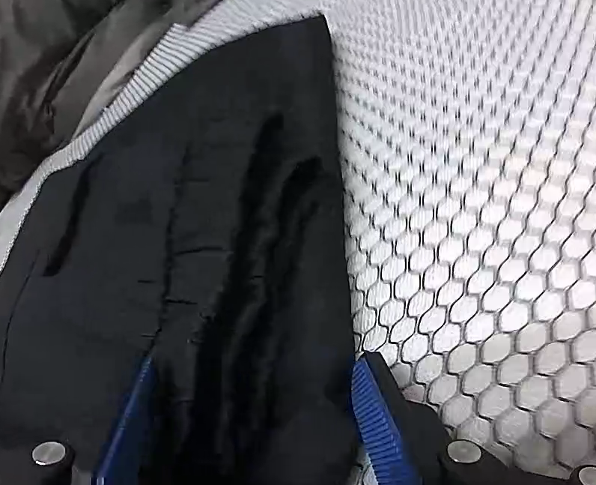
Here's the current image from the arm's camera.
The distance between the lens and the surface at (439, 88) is 0.21 m.
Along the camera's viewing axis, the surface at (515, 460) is 0.10 m out.
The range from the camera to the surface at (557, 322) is 0.12 m.
